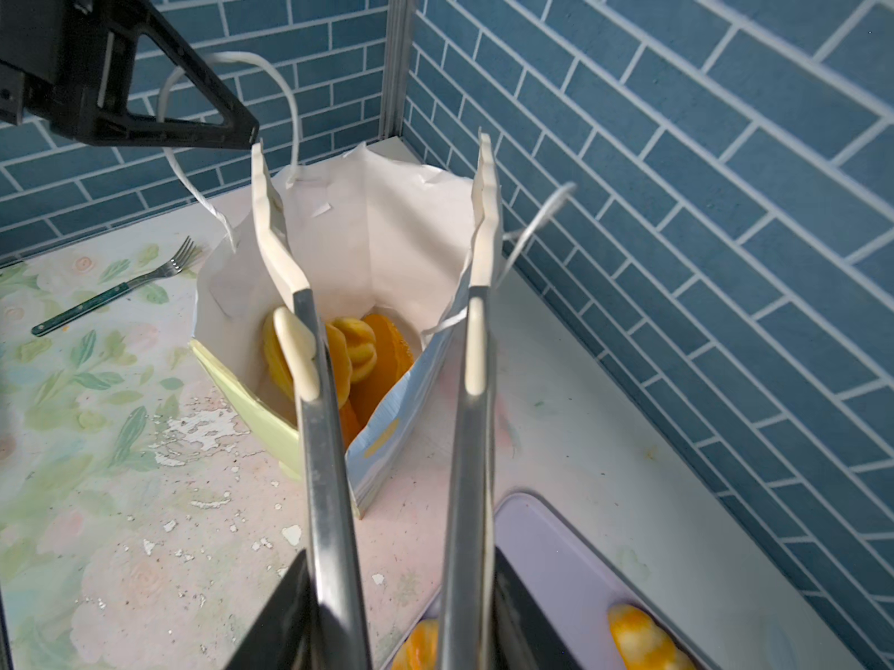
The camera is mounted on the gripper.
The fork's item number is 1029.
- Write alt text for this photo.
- Gripper fingers in front of an open bag of yellow and orange items on a floral counter.
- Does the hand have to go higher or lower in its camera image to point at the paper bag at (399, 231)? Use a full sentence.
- To be aimed dead at the paper bag at (399, 231), I should move in my camera view up.
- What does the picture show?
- A gripper reaches toward an open paper bag holding yellow and orange items on a worn floral surface, with a fork to the left, a pale purple tray below and blue brick-patterned walls behind.
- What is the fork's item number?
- The fork's item number is 1029.
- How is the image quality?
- The scene is well lit and mostly sharp, with some blur on the gripper close to the camera.
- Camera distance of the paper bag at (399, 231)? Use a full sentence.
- The z-distance from the camera to the paper bag at (399, 231) is 34.1 cm.
